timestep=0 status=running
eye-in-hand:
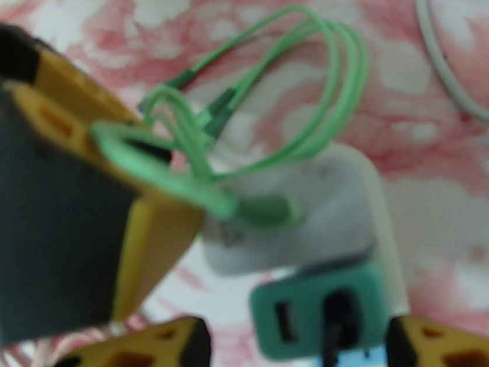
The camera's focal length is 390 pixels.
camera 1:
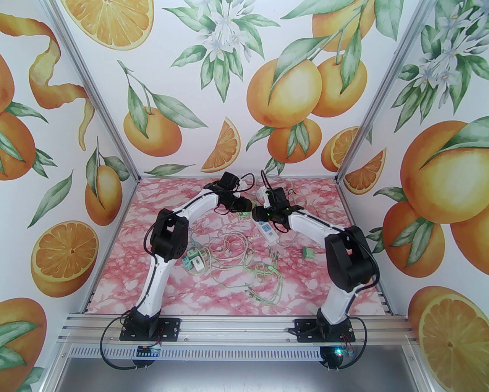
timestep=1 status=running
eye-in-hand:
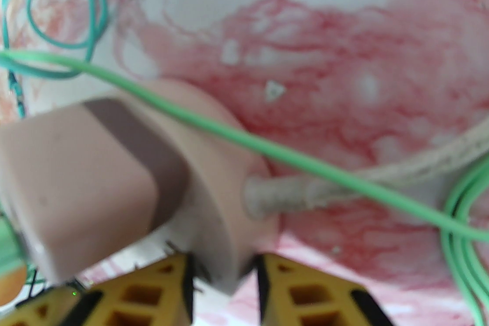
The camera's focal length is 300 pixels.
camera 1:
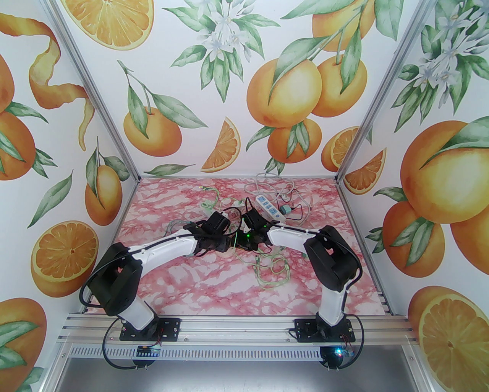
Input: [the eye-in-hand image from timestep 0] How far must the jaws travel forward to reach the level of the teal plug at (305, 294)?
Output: It's 0.6 inches.
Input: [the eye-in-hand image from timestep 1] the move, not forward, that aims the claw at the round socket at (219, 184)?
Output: Slide 0.2 inches left and 1.3 inches up.
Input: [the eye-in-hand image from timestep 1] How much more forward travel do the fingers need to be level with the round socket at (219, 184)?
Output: 0.2 inches in the pointing direction.
